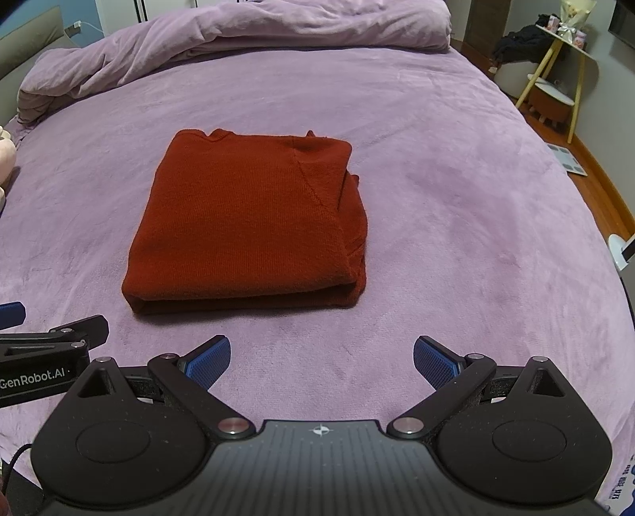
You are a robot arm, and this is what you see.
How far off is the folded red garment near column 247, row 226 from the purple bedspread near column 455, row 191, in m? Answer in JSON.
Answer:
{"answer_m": 0.253}
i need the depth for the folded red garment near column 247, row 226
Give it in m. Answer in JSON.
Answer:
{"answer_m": 0.248}
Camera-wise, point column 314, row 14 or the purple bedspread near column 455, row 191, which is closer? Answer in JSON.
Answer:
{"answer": "purple bedspread near column 455, row 191"}
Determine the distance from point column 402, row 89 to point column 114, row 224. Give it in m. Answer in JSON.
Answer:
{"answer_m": 0.544}
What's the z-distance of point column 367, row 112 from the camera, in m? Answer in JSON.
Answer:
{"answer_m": 0.434}
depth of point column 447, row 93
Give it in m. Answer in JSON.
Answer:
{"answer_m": 0.487}
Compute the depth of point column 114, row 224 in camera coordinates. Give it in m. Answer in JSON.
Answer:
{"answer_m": 0.318}
